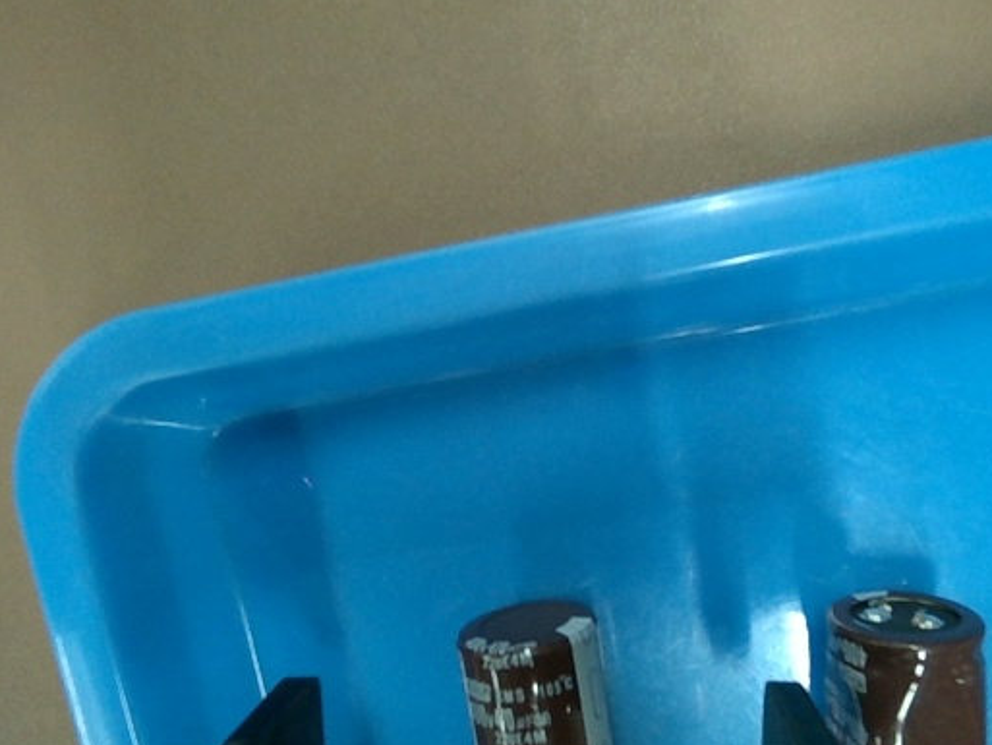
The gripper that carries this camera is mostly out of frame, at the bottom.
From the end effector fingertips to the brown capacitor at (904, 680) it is 0.08 metres.
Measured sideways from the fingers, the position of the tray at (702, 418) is 0.04 metres right.
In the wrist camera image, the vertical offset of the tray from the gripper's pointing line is 0.07 metres up.
